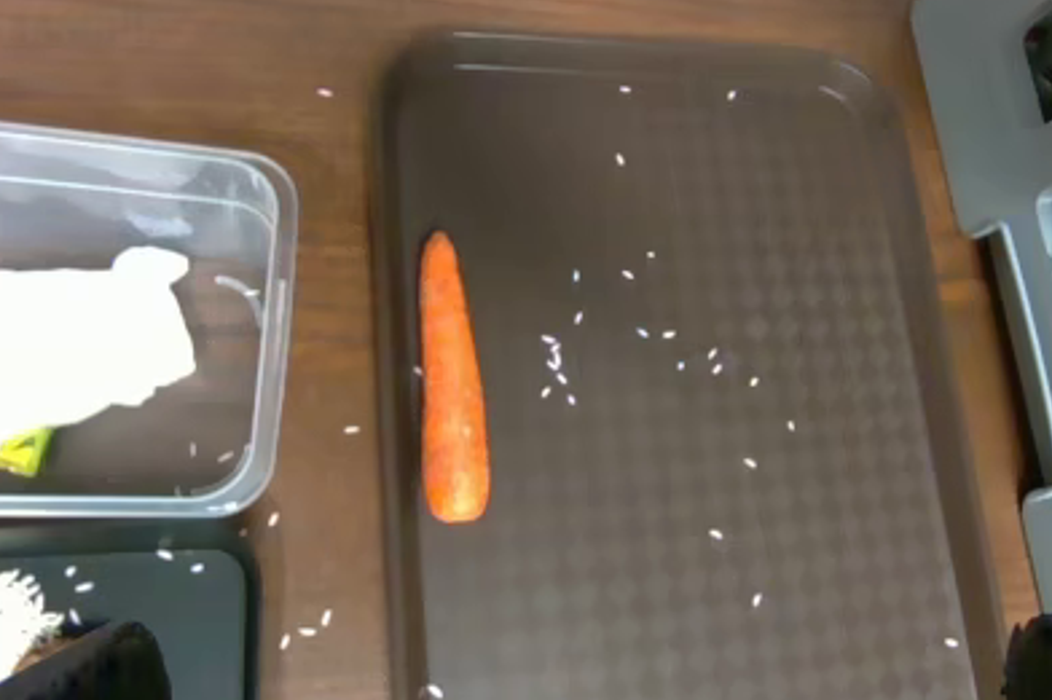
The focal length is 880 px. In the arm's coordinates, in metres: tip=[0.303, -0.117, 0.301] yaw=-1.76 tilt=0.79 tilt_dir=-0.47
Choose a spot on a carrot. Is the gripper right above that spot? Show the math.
Carrot: at (454, 422)
Where the gripper would land: (394, 626)
Error right in the image ≈ 0.018 m
Error up in the image ≈ 0.085 m
Image right, in the arm's axes = (cos(yaw), sin(yaw)) = (cos(-1.76), sin(-1.76)) = (-0.188, -0.982)
Image up, in the arm's axes = (-sin(yaw), cos(yaw)) = (0.982, -0.188)
Move = error right * image right + error up * image up = 0.018 * (-0.188, -0.982) + 0.085 * (0.982, -0.188) = (0.080, -0.034) m
Target = tip + move = (0.303, -0.117) + (0.080, -0.034) = (0.383, -0.151) m
Length of the move = sqrt(0.080^2 + (-0.034)^2) = 0.087 m
Lined up (within 0.02 m)? 0.087 >= 0.02, so no
